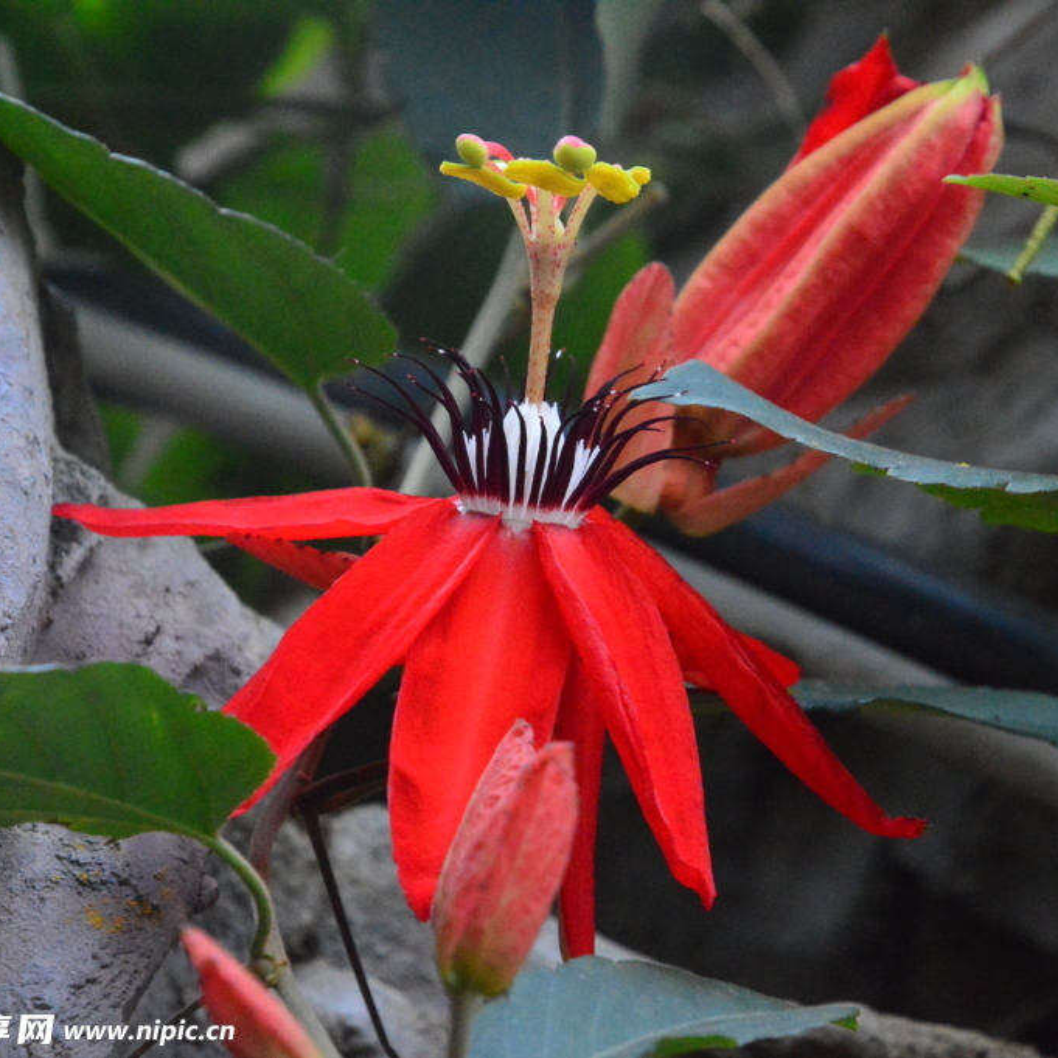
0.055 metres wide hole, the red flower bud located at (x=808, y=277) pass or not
Yep.
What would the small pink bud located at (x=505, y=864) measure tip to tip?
About 0.022 metres.
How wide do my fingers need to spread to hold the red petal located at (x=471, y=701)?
About 0.015 metres.
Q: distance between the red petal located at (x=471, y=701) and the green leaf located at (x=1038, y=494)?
About 0.071 metres.
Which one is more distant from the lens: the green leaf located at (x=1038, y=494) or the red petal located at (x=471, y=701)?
The green leaf.
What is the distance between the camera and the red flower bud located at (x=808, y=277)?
About 0.232 metres.
